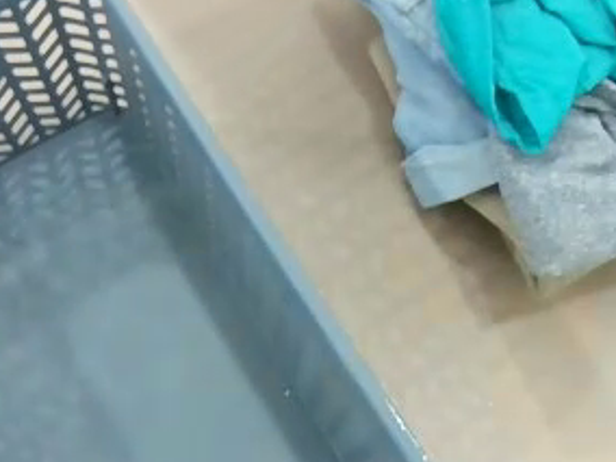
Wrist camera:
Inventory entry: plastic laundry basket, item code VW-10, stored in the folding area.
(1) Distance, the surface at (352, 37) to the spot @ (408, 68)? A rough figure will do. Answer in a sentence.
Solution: The distance is about 7 centimetres.
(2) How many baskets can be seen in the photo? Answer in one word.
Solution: One
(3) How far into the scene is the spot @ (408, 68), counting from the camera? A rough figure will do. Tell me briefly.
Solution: Roughly 42 centimetres.
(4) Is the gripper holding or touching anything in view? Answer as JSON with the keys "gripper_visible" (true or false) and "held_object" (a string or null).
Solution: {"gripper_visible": false, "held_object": null}
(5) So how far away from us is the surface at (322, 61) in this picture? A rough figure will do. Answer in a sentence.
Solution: The surface at (322, 61) sits about 47 centimetres away.
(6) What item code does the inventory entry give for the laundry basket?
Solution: The item code given for the laundry basket is VW-10.
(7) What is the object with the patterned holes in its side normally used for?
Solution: It is a basket, normally used for holding or carrying things such as laundry.
